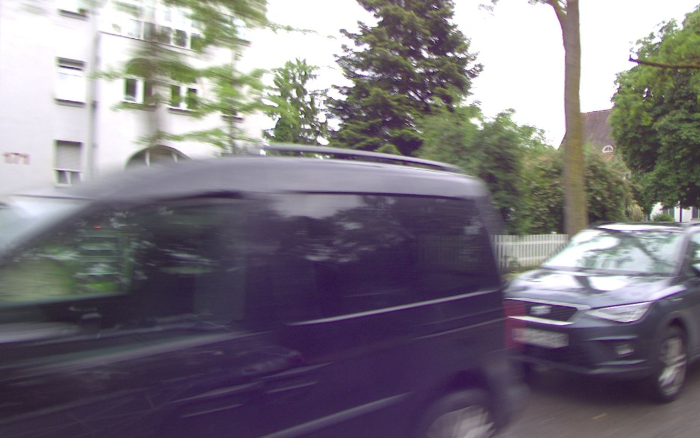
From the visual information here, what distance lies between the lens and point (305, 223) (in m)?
2.42

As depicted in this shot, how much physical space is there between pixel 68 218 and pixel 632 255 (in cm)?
709

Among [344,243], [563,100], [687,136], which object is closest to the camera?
[344,243]

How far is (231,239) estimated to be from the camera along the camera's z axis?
2.10 m

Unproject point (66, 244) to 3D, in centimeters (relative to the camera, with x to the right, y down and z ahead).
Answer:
(-89, 8, 176)

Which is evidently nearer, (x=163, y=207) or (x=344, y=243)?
(x=163, y=207)

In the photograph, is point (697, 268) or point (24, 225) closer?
point (24, 225)

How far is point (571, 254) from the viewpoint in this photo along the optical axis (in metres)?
6.04

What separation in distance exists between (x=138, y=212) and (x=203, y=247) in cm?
26

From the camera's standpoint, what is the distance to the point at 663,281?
15.3 ft

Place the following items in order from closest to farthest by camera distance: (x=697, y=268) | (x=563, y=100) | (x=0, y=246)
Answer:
(x=0, y=246)
(x=697, y=268)
(x=563, y=100)

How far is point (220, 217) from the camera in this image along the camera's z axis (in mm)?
2040

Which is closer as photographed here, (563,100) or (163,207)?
(163,207)

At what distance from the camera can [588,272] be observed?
537 cm

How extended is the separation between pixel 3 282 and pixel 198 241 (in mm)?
617

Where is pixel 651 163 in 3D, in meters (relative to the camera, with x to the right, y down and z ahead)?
(20.83, -3.68, 36.25)

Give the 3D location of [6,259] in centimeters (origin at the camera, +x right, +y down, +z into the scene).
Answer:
(-106, 12, 173)

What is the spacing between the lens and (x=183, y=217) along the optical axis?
2.07 m

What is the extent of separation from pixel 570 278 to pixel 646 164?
35.2 meters

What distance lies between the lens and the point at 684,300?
4.66 m

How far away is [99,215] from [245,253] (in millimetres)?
542

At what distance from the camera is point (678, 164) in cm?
2892

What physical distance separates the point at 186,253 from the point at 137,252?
0.87 feet
